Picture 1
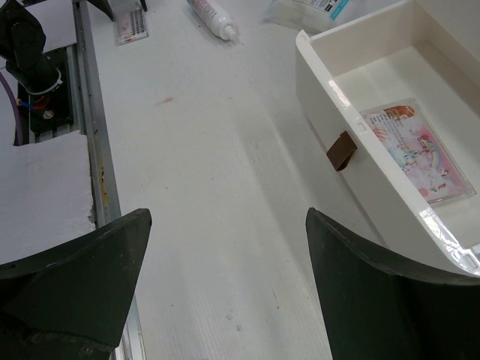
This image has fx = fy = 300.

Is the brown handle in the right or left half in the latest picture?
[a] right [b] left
a
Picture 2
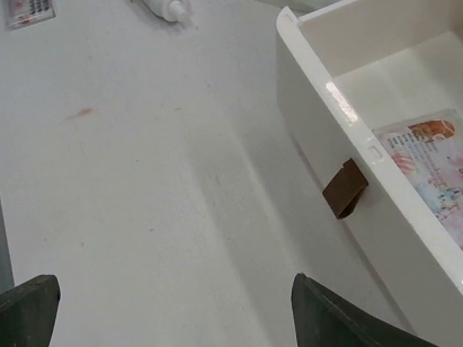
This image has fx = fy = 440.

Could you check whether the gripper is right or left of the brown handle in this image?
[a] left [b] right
a
